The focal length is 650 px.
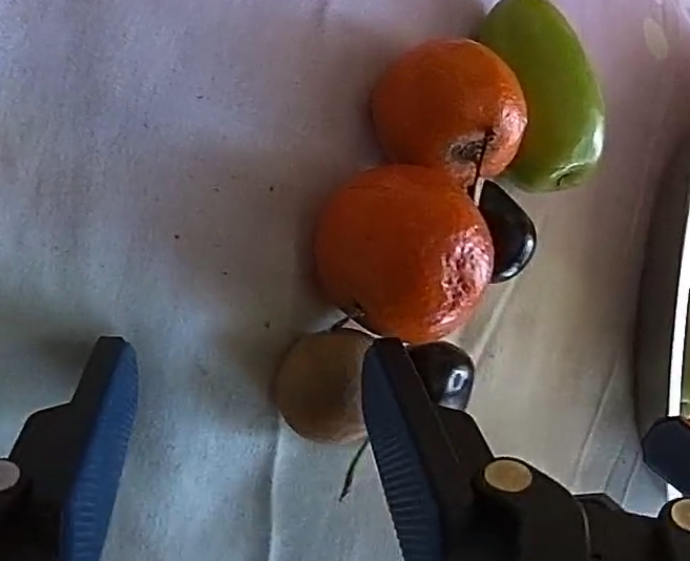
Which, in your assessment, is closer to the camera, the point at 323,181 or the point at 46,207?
the point at 46,207

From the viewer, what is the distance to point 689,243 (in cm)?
19.6

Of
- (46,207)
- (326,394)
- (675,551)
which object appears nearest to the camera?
(675,551)

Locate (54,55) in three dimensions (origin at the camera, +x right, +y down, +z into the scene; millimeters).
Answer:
(-58, -45, 114)

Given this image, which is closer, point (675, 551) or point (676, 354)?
point (675, 551)

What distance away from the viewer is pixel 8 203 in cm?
11.2

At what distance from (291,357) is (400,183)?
0.045 metres

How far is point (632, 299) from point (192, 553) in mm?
177

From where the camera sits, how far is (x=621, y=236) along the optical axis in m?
0.221

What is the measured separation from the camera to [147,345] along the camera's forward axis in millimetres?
129

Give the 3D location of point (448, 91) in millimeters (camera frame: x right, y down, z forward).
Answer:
(24, -42, 141)

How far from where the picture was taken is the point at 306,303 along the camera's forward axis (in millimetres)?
150

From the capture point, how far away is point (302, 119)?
0.480ft

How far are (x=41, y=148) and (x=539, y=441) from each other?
16.9 centimetres

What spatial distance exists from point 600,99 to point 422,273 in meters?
0.086

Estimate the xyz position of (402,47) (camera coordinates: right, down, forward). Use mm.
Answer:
(16, -60, 162)

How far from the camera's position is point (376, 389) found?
115mm

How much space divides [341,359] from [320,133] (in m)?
0.053

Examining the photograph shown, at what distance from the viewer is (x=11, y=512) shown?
0.231ft

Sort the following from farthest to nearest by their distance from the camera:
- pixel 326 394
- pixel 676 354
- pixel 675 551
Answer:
pixel 676 354 > pixel 326 394 > pixel 675 551

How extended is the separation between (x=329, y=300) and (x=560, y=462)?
11.2cm

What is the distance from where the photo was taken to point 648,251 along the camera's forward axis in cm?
23.3

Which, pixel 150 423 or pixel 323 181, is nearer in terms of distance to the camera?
pixel 150 423
